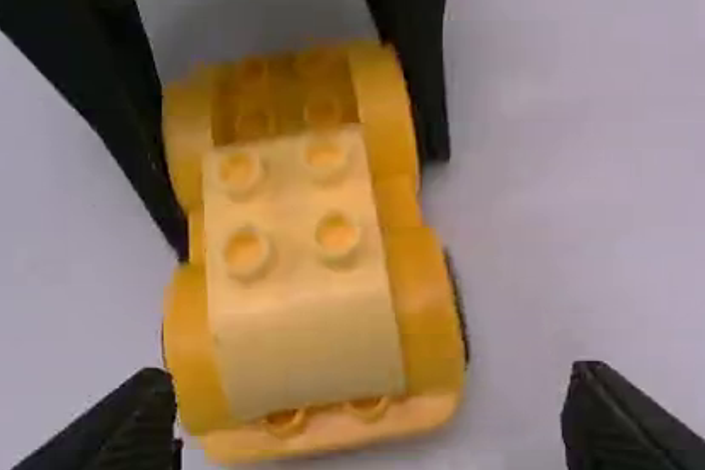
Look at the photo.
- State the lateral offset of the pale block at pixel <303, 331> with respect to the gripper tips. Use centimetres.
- For the fingers to line up with the pale block at pixel <303, 331>, the hand should shift 1.3 centimetres left.
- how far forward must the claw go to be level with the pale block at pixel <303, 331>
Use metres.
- The approach-axis offset between the TCP and the pale block at pixel <303, 331> is 0.023 metres.
